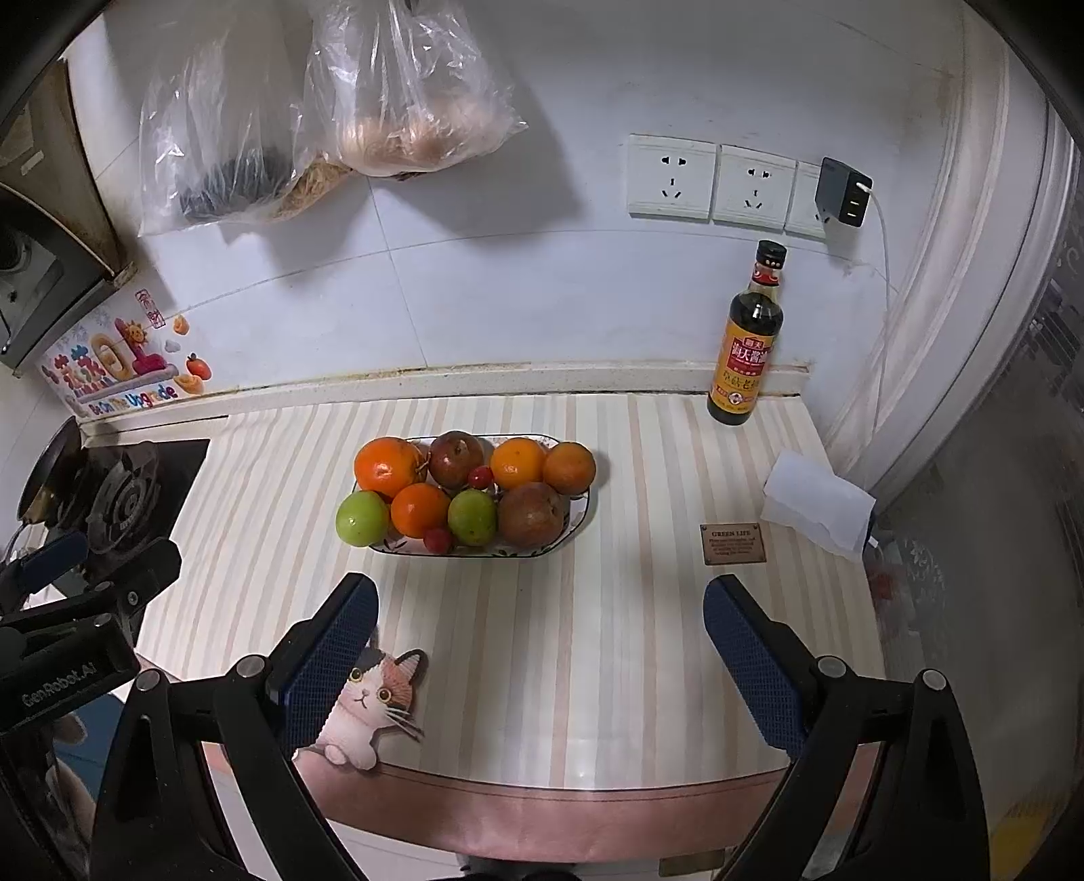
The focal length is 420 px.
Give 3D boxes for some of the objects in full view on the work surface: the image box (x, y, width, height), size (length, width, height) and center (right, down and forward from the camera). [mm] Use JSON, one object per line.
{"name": "white paper towel", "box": [762, 451, 113, 110], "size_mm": [149, 89, 28], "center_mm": [325, 75, 408]}

